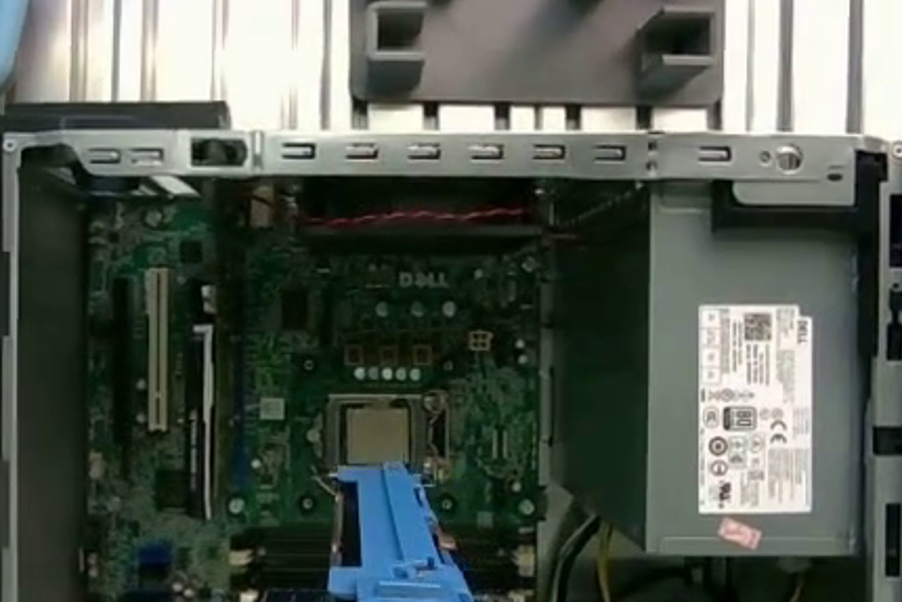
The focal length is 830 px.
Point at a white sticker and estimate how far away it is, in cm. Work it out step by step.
Location: (754, 345)
Edge pixels: (756, 307), (756, 512)
Span in the image = 512 - 307 = 205 px
Real span: about 7.6 cm
Depth = focal length * real span / span in the image = 830 * 7.6 / 205 = 30.8 cm
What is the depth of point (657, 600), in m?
0.455
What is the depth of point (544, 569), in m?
0.453
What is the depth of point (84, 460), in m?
0.449
